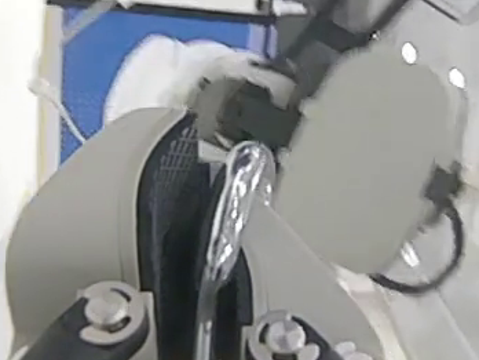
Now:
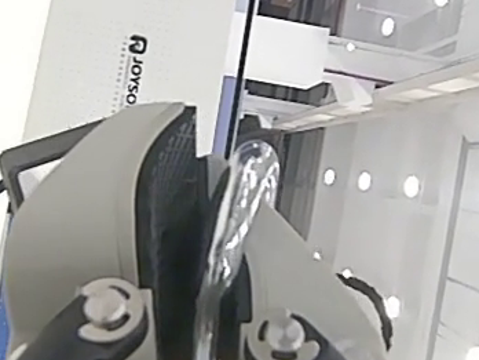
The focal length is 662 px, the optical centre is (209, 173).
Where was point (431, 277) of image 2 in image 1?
out of view
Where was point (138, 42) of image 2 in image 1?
out of view
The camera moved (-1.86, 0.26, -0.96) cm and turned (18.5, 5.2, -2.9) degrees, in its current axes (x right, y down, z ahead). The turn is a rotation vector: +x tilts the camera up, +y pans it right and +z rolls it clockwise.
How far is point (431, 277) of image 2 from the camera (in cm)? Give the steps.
Match in image 1: out of view, so can't triangulate
Depth by eye ≈ 584.5 cm
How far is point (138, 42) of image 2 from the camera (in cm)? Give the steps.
Match in image 1: out of view, so can't triangulate
Depth by eye ≈ 300.9 cm
